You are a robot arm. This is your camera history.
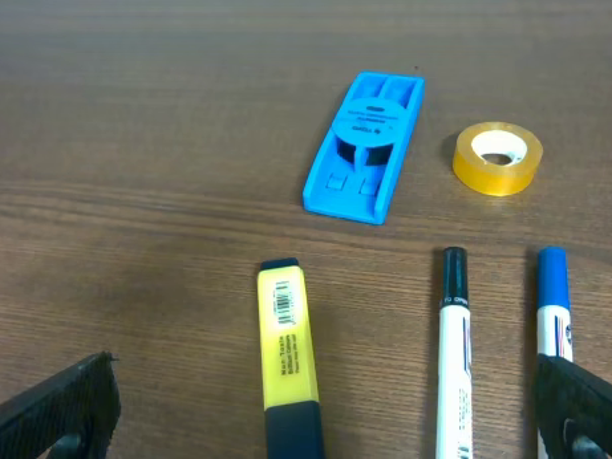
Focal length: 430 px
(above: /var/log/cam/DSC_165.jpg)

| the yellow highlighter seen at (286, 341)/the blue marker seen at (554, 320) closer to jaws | yellow highlighter |
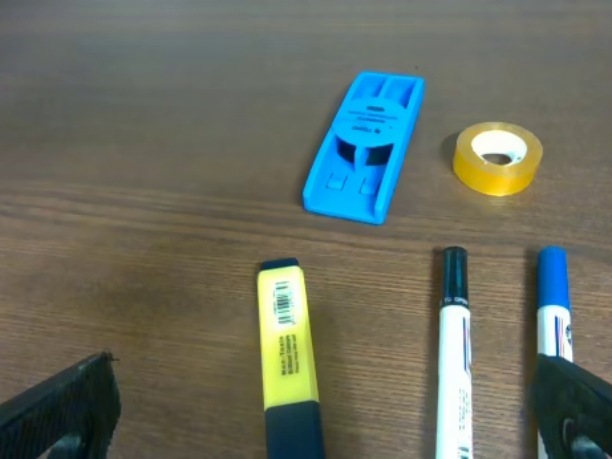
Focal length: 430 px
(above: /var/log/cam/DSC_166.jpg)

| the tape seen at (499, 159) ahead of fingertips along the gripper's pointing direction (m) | 0.223 |
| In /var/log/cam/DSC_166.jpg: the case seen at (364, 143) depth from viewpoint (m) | 0.285 |
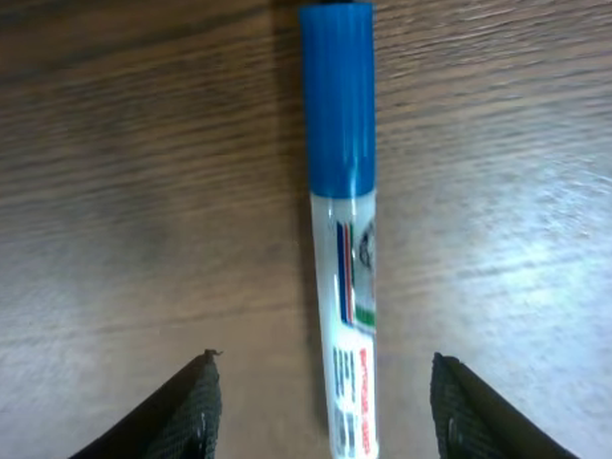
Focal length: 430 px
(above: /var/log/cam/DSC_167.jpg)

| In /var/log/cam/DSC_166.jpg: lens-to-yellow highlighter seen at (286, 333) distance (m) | 0.213 |
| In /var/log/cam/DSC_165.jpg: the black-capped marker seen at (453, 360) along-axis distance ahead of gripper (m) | 0.085 |
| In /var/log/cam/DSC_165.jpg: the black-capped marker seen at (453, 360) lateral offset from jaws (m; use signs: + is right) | 0.058 |
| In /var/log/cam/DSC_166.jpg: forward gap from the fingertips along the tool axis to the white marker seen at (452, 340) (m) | 0.094 |
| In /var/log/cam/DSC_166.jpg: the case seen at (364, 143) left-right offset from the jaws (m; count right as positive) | 0.023 |
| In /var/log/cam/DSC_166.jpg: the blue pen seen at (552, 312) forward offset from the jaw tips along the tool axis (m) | 0.104 |
